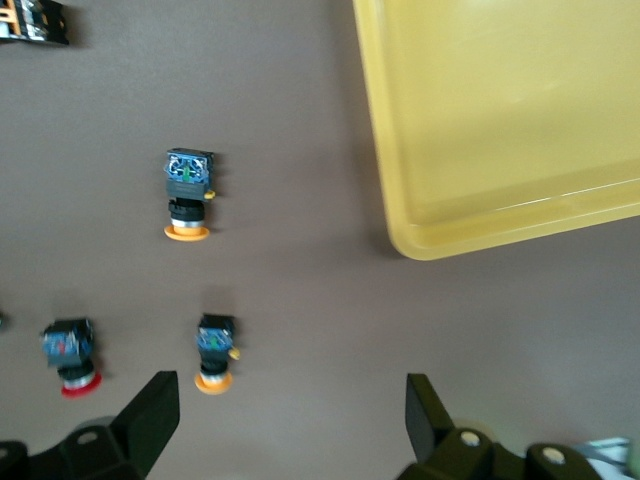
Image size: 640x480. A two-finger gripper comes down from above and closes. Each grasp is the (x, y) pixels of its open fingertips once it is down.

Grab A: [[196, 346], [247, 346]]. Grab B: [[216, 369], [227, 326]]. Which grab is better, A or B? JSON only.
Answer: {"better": "A", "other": "too_narrow"}

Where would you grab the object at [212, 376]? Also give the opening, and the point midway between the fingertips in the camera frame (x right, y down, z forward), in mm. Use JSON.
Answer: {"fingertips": [[194, 347], [249, 350]], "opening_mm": 59, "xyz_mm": [-110, 117, 421]}

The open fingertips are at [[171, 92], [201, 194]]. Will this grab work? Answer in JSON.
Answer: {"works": false, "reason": "finger_hits_object"}

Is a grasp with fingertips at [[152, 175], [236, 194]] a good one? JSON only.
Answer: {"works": true}

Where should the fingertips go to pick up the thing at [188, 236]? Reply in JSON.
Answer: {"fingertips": [[162, 187], [227, 195]]}

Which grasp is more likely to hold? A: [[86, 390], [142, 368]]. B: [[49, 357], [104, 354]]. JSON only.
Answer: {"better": "B", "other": "finger_hits_object"}

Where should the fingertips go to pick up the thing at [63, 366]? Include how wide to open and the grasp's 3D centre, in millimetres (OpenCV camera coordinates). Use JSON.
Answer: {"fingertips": [[43, 360], [112, 352]], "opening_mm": 76, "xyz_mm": [-265, 125, 416]}

